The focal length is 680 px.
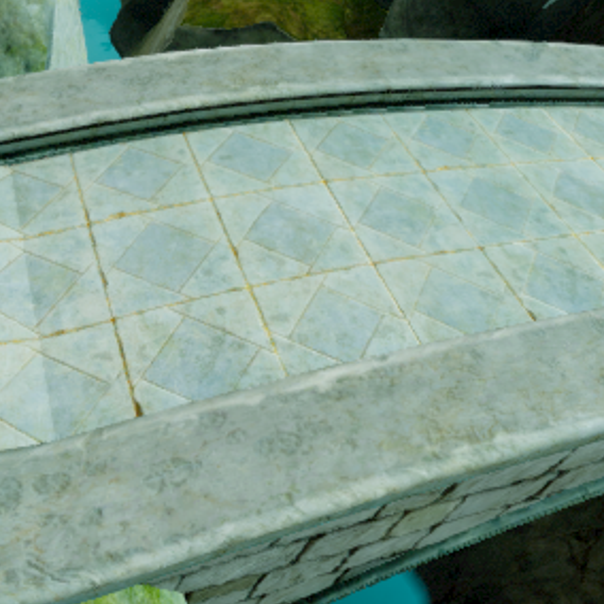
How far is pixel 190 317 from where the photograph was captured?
14.0ft

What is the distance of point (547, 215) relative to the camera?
5.65 metres

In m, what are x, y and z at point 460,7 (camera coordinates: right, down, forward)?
(2.63, -5.05, 11.55)

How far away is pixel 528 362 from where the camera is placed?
4.12 m

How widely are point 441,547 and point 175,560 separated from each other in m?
2.94

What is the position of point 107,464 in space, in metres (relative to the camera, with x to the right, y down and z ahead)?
(-0.96, 0.78, 3.31)

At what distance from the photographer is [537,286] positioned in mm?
5080

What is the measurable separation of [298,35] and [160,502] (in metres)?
12.2

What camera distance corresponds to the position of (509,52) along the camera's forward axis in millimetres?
6670

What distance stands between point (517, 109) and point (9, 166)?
15.4 ft

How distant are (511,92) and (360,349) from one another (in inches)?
134

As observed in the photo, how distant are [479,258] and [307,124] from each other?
1783 millimetres

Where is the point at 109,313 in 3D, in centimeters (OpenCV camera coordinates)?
(-124, 6, 421)

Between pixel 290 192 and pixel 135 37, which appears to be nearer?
pixel 290 192

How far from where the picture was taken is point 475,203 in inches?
217

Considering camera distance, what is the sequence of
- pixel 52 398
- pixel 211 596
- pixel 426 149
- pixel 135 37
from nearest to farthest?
pixel 52 398, pixel 211 596, pixel 426 149, pixel 135 37

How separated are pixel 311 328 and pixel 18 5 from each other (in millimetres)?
3867

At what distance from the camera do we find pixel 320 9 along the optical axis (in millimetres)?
14235

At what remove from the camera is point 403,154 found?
5.71 metres

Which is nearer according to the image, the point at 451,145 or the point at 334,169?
the point at 334,169

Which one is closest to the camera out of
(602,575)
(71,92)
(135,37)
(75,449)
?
(75,449)

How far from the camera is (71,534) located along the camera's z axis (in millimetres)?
3106

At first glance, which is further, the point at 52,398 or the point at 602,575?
the point at 602,575
